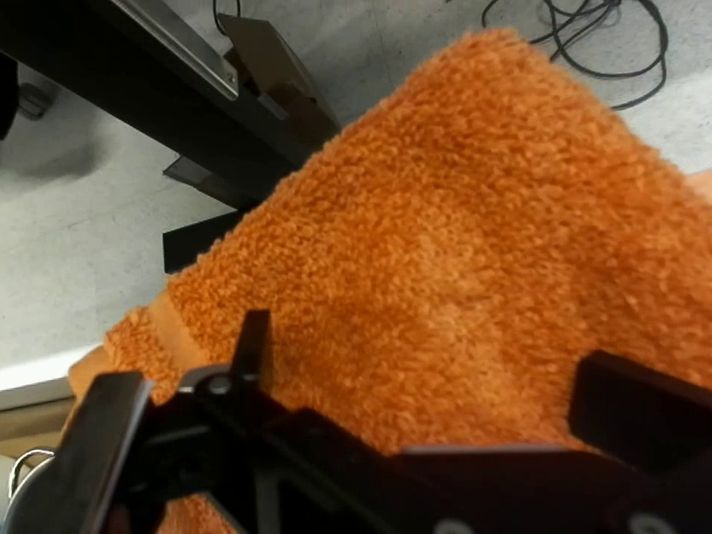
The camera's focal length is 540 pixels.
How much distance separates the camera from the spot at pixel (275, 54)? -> About 71.6 cm.
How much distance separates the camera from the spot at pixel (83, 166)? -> About 103.2 cm.
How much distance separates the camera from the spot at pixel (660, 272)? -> About 12.4 cm.
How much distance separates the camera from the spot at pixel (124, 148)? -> About 99.9 cm.
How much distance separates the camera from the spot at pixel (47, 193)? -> About 105.5 cm.
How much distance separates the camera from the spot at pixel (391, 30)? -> About 84.6 cm.
